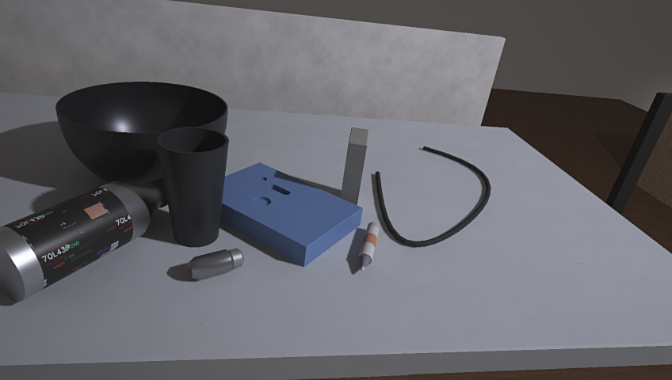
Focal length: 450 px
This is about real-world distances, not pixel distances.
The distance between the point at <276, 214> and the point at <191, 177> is 10.9 cm.
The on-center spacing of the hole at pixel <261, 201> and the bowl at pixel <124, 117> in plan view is 18.3 cm.
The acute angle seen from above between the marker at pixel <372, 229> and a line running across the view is 78 degrees.
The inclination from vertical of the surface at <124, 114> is 19 degrees.
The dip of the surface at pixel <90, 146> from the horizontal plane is 84 degrees.
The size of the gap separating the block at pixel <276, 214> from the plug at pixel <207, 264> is 3.9 cm.
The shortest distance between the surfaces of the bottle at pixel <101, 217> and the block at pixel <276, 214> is 3.1 cm.
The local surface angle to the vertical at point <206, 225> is 5 degrees.
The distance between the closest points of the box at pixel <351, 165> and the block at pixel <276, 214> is 0.6 cm.
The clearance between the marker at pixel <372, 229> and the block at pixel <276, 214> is 1.2 cm.
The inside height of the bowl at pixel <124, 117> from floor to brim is 8.8 cm.
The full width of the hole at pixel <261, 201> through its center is 2.1 cm.
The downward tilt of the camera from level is 28 degrees.
